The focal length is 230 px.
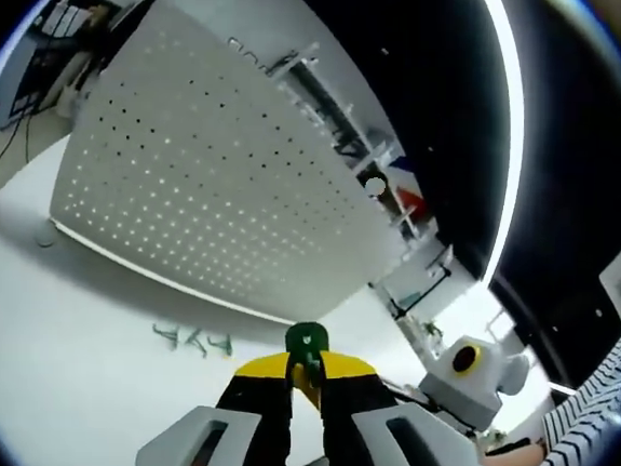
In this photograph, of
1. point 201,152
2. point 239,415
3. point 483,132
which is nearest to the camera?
point 239,415

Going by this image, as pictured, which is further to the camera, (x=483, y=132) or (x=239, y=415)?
(x=483, y=132)

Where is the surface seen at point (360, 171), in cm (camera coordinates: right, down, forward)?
(61.1, -75.8, 270.9)

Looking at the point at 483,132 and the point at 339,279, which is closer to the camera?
the point at 339,279

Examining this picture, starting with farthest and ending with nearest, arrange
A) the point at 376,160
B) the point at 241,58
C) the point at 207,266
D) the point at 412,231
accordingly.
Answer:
the point at 412,231 → the point at 376,160 → the point at 207,266 → the point at 241,58

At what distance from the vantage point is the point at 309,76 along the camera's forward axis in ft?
6.493

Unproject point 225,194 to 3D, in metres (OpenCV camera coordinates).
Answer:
(-0.123, -0.057, 0.314)

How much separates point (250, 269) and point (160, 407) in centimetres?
29.7

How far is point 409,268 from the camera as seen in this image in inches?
176.80

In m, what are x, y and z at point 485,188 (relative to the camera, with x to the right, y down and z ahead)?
(2.538, -0.678, 2.573)

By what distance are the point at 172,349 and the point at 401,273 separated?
4.763m

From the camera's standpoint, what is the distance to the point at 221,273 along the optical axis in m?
0.402

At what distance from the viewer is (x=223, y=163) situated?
28.5 centimetres

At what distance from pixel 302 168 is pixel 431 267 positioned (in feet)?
6.819

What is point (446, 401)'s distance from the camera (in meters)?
0.115

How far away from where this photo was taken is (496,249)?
112.97 inches

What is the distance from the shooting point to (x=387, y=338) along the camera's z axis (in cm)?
128.7

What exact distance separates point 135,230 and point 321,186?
31.0cm

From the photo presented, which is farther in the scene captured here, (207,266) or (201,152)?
(207,266)

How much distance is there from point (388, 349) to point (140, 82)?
143.7 centimetres

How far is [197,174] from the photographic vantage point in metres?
0.278

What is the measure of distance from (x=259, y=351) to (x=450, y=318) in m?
5.022

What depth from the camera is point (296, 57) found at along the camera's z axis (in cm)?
166.9
